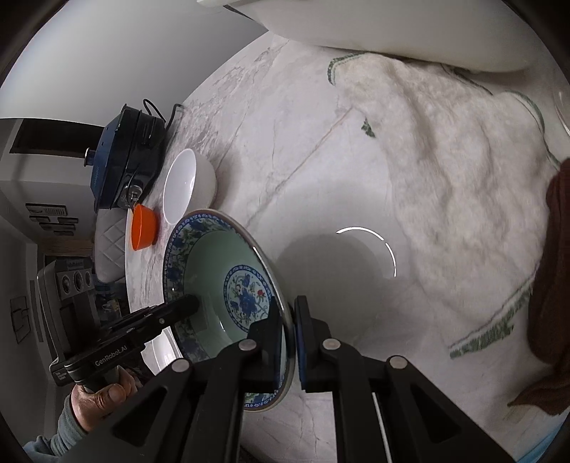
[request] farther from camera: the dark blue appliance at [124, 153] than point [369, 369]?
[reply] Yes
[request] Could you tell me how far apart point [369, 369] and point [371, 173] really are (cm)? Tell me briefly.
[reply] Point [369, 369] and point [371, 173] sit about 14.7 cm from each other.
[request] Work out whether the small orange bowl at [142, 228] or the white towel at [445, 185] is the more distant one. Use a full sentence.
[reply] In terms of distance to the camera, between the small orange bowl at [142, 228] and the white towel at [445, 185] the larger belongs to the small orange bowl.
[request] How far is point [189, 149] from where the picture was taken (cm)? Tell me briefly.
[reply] The camera is separated from point [189, 149] by 25.3 cm.
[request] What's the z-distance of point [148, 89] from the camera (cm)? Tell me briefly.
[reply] Point [148, 89] lies at roughly 66.3 cm from the camera.
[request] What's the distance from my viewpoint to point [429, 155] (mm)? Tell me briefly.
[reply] The distance from the camera to point [429, 155] is 106 mm.
